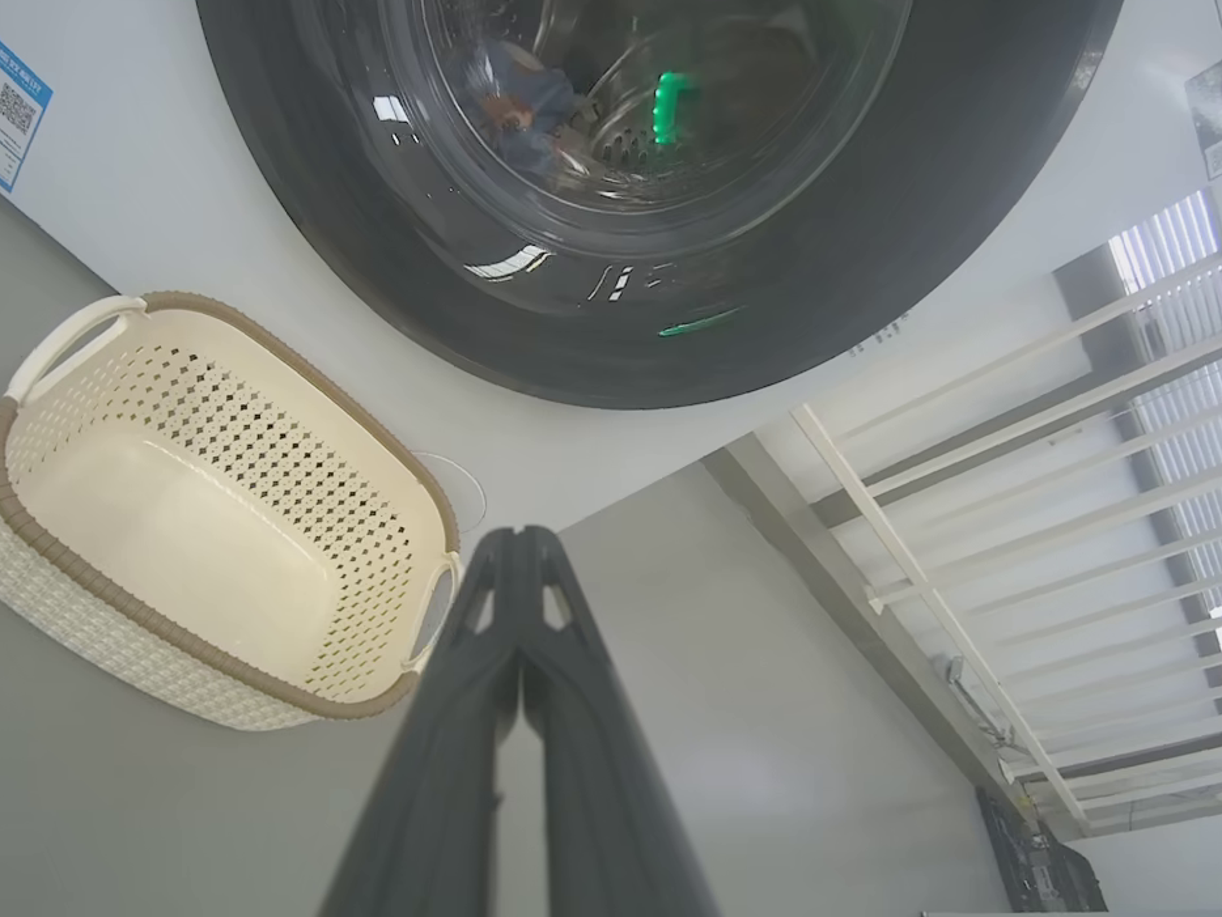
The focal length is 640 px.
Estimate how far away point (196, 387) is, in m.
0.479
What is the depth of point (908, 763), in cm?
154.5
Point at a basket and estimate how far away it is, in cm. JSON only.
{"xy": [215, 526], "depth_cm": 50.9}
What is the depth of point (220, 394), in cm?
48.5
